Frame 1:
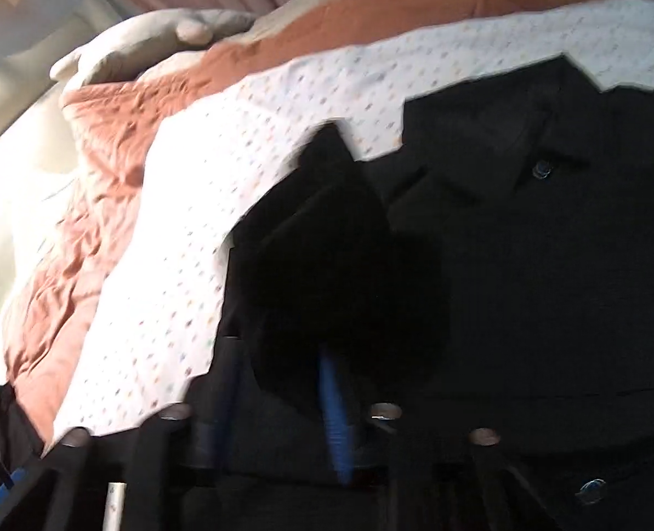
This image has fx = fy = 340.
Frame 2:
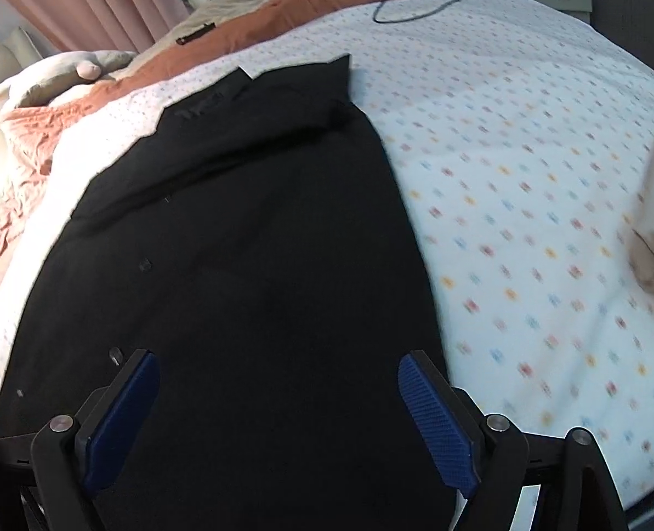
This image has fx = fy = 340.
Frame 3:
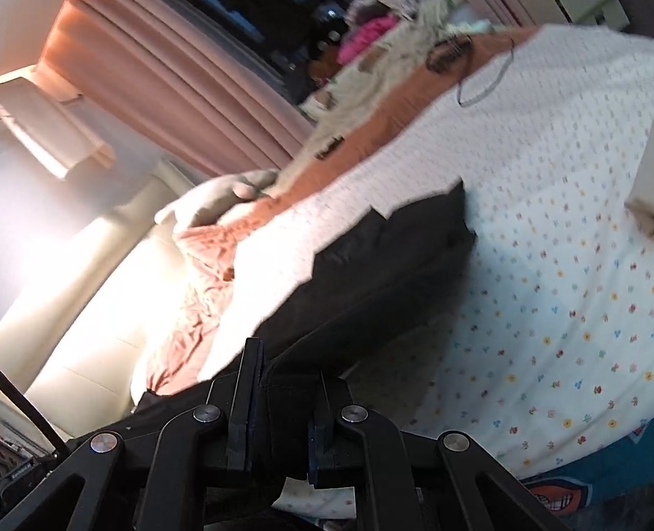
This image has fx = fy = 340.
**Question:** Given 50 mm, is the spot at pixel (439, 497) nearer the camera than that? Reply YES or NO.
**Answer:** NO

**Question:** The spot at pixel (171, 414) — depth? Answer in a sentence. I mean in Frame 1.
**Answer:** Looking through the camera, the spot at pixel (171, 414) is about 71 mm away.

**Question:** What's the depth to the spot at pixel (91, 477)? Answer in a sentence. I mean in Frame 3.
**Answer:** The estimated depth of the spot at pixel (91, 477) from the camera is 47 mm.

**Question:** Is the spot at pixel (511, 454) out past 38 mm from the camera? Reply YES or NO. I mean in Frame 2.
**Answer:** YES

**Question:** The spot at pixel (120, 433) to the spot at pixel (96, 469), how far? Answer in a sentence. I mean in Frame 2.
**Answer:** Measured in 3D, the distance from the spot at pixel (120, 433) to the spot at pixel (96, 469) is 17 mm.

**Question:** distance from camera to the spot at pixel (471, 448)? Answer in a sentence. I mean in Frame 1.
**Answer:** In camera coordinates, the spot at pixel (471, 448) has a depth of 64 mm.

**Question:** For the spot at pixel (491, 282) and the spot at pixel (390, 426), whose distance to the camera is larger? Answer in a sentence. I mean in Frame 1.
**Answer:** Comparing the spot at pixel (390, 426) and the spot at pixel (491, 282), the more distant object is the spot at pixel (491, 282).

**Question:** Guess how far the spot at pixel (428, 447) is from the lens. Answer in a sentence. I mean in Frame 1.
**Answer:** The depth at the spot at pixel (428, 447) is 66 mm.

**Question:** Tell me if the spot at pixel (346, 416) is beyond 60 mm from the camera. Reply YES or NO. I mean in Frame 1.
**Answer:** YES

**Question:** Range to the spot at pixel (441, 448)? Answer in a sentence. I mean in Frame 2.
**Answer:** Along the camera's viewing axis, the spot at pixel (441, 448) is 79 mm out.

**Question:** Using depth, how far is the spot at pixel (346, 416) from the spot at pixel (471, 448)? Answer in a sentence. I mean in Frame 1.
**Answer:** The vector from the spot at pixel (346, 416) to the spot at pixel (471, 448) has a length of 31 mm.

